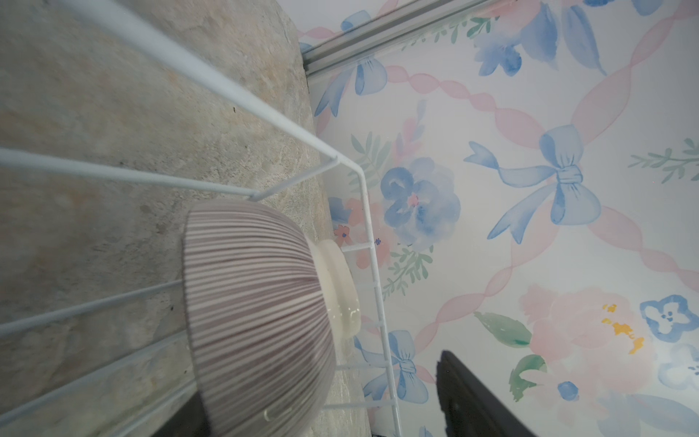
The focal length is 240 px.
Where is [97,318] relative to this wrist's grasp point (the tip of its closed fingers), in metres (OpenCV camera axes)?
(-0.118, -0.009, 0.023)

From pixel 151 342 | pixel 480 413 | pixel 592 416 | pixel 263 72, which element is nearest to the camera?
pixel 480 413

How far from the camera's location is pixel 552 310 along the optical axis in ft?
1.296

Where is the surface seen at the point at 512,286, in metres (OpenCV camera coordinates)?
(0.284, 0.098, 0.411)

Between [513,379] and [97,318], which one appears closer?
[97,318]

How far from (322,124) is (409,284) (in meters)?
0.341

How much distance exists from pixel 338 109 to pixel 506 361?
527 mm

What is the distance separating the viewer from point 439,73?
41.8cm

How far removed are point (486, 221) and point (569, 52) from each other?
0.843ft

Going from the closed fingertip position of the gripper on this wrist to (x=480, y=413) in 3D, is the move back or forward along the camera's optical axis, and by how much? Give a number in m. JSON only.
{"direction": "back", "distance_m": 0.028}

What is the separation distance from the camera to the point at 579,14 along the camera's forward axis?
35.3 cm

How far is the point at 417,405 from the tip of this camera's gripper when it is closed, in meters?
0.512

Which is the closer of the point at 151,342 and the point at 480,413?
the point at 480,413

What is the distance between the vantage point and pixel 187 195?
0.172 meters

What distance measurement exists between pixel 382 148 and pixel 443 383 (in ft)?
1.373

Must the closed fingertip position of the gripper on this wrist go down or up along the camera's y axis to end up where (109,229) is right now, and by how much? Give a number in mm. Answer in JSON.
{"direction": "up", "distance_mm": 48}

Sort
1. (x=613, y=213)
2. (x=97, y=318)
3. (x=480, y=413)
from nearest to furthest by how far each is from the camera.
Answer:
1. (x=480, y=413)
2. (x=97, y=318)
3. (x=613, y=213)

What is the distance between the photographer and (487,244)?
0.418m

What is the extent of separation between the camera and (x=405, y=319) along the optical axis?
0.478m

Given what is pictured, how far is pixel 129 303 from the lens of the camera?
0.131 meters

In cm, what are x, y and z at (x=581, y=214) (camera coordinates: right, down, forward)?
(36.3, -1.5, 37.2)

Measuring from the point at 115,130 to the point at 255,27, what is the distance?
0.224 metres

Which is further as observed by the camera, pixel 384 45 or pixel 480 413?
pixel 384 45

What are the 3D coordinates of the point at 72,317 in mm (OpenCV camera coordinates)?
(-122, 39, 110)

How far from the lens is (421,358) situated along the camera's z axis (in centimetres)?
47.6

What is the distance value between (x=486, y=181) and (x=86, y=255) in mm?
475

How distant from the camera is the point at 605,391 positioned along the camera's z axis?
1.250 feet
